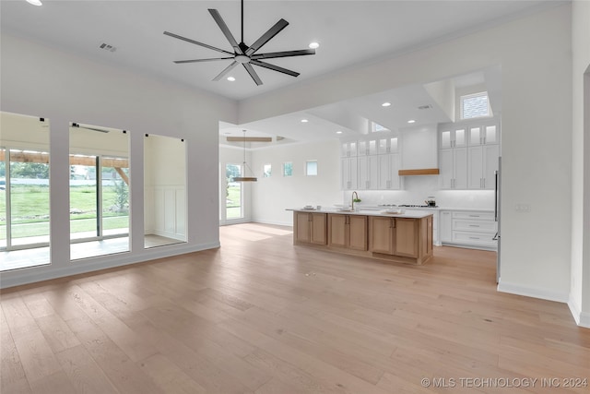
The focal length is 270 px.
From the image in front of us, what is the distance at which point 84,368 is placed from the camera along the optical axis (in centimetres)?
202

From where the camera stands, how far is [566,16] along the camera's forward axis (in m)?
3.22

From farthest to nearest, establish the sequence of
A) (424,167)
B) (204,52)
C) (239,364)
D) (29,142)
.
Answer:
(424,167)
(29,142)
(204,52)
(239,364)

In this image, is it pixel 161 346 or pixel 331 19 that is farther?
pixel 331 19

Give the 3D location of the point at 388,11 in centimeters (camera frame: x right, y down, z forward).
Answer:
(116, -231, 341)

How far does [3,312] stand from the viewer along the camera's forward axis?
9.77 ft

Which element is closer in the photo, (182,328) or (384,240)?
(182,328)

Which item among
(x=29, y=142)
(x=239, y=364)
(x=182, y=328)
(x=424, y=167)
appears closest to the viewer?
(x=239, y=364)

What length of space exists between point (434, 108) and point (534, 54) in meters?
2.20

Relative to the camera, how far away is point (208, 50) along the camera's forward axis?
4.35 metres

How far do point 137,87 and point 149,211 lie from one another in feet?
8.71

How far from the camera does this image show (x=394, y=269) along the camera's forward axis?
4.54 m

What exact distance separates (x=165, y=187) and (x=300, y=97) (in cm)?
370

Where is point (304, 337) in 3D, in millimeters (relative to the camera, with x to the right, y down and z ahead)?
(86, 1248, 2441)

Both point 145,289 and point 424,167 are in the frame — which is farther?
point 424,167

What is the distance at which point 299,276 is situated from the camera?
13.8 feet

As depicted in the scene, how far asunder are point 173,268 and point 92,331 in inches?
82.8

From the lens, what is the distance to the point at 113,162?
6.30 meters

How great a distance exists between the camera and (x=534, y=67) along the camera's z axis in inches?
132

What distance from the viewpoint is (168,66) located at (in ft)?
16.3

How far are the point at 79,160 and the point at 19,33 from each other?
2.36 m

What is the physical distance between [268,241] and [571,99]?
6.06 meters

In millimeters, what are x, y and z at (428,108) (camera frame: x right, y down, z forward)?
(2702, -1795, 5562)
